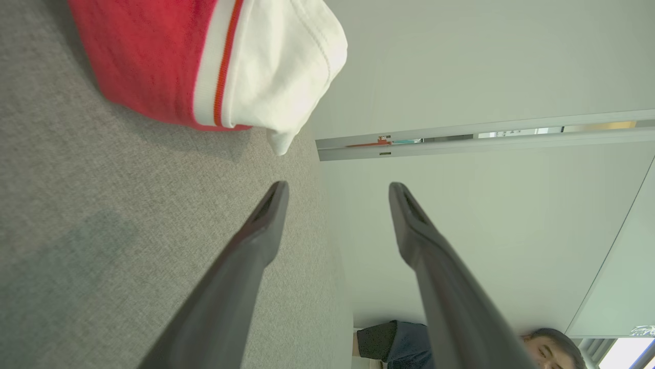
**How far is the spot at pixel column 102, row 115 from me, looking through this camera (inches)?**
4.5

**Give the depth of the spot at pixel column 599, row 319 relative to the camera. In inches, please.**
36.6

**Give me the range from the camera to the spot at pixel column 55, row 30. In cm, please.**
9.6

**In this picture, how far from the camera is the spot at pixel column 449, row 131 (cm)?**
69.6

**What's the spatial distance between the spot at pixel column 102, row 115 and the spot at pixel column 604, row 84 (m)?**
0.909

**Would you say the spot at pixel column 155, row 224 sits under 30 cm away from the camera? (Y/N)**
Y

